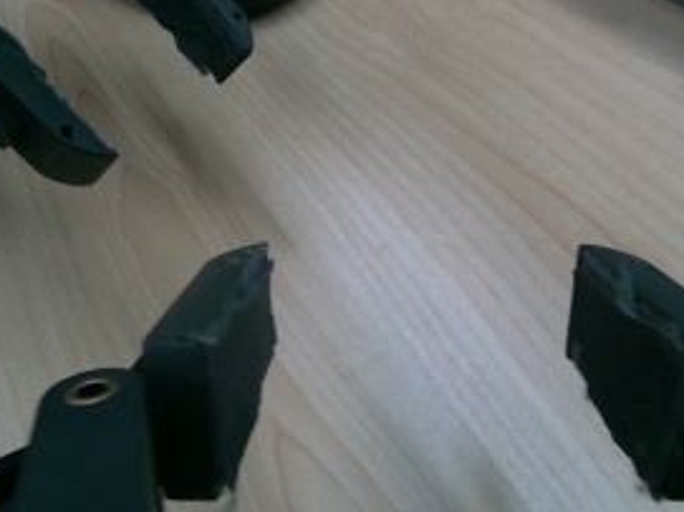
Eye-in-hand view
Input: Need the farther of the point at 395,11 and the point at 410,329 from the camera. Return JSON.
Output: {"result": "point at 395,11"}
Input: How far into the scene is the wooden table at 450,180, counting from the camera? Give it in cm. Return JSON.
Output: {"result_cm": 20.5}
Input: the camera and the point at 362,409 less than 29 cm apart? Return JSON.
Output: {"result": true}
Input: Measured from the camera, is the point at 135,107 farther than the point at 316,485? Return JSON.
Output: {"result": true}
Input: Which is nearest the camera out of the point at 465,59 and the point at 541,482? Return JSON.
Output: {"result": "point at 541,482"}
